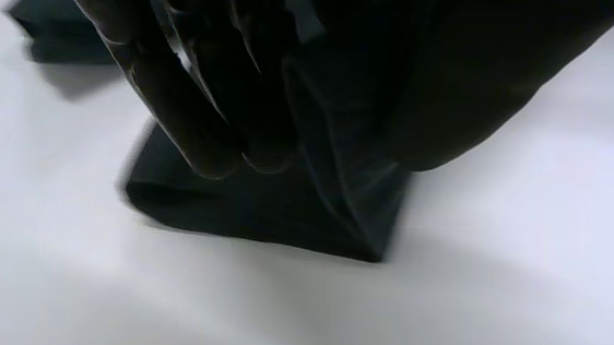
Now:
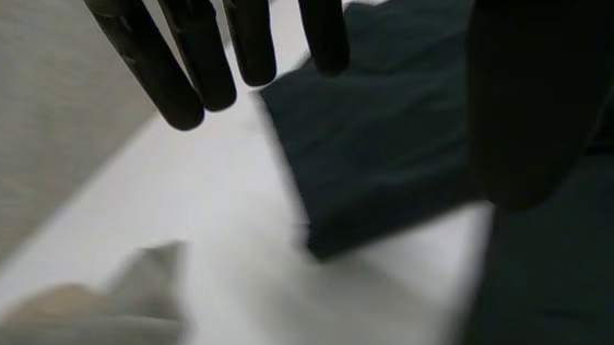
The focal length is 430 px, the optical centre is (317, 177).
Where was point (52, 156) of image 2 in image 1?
out of view
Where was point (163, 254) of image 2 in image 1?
out of view
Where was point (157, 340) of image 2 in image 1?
out of view
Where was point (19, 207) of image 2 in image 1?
out of view
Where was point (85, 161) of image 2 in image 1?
out of view
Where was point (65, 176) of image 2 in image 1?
out of view
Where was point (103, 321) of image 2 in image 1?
out of view
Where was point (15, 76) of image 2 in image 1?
out of view
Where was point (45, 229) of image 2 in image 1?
out of view
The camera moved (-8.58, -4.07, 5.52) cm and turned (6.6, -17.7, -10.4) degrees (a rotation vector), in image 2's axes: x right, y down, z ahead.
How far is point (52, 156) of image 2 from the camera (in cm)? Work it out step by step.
Same point in image 1: out of view, so can't triangulate
Depth ≈ 55.7 cm
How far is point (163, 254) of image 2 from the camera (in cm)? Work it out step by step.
Same point in image 1: out of view, so can't triangulate
Depth ≈ 36.2 cm
